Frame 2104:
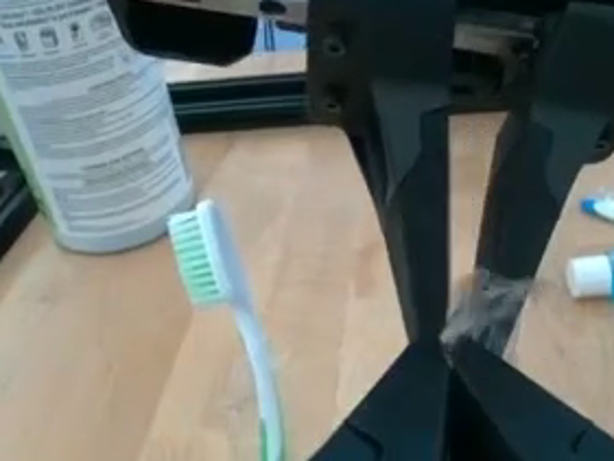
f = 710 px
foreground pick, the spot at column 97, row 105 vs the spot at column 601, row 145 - the spot at column 601, row 145
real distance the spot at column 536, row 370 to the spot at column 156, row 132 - 286 mm
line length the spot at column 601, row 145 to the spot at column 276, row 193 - 385 mm
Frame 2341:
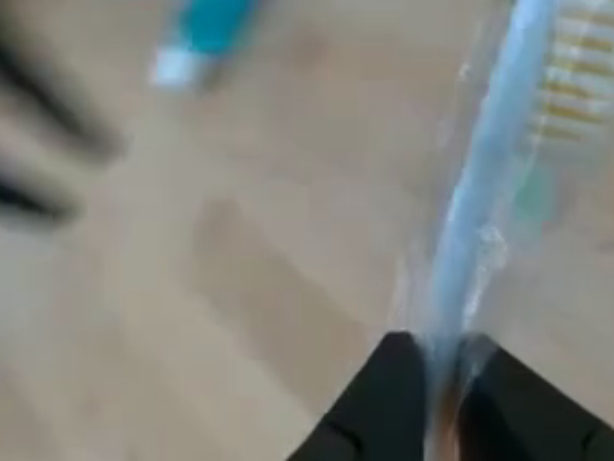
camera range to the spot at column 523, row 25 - 247 mm
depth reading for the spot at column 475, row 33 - 259 mm
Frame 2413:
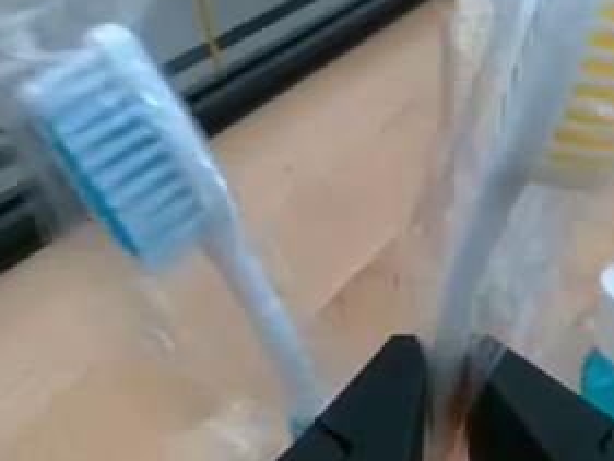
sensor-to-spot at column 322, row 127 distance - 378 mm
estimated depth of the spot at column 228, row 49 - 2118 mm
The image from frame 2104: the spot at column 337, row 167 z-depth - 554 mm
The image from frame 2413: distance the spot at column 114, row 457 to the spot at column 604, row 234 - 230 mm
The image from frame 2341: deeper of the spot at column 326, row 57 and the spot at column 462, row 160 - the spot at column 326, row 57
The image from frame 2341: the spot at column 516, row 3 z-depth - 249 mm
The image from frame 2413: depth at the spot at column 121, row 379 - 259 mm
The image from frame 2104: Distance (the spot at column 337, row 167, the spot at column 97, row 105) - 188 mm
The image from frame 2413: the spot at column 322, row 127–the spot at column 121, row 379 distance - 176 mm
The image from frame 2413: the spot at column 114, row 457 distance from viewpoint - 237 mm
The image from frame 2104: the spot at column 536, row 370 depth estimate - 353 mm
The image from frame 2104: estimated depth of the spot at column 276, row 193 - 534 mm
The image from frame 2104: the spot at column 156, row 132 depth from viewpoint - 480 mm
